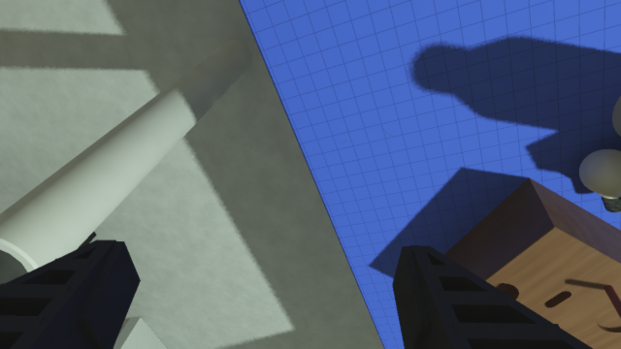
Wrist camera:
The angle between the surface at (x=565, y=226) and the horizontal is 89 degrees.
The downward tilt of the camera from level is 55 degrees.
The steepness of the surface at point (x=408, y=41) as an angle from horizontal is 0 degrees.
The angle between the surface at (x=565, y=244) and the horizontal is 0 degrees.
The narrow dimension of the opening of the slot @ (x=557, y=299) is 0.8 cm.
